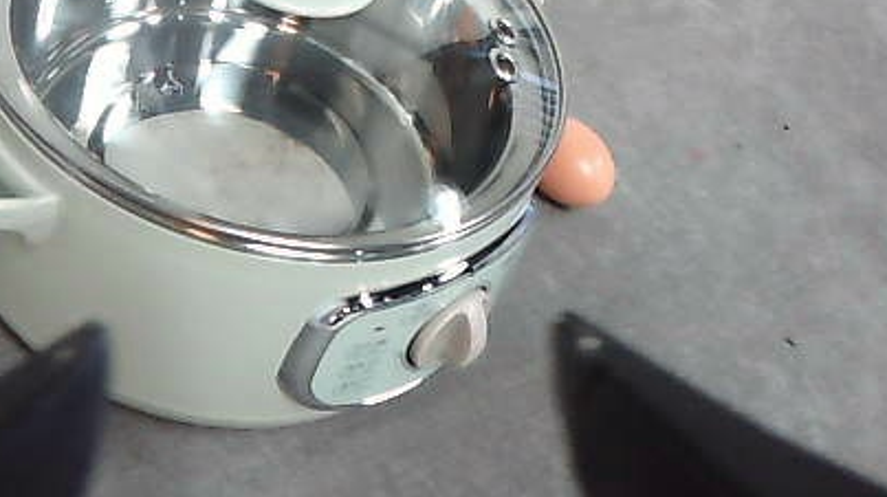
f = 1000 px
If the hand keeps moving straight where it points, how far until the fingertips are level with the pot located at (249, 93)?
about 36.3cm
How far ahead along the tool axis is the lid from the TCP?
about 35.2cm
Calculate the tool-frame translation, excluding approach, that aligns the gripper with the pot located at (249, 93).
4.1cm to the left and 7.7cm down
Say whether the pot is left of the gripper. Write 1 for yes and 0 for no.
1
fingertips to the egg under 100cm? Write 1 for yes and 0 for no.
1
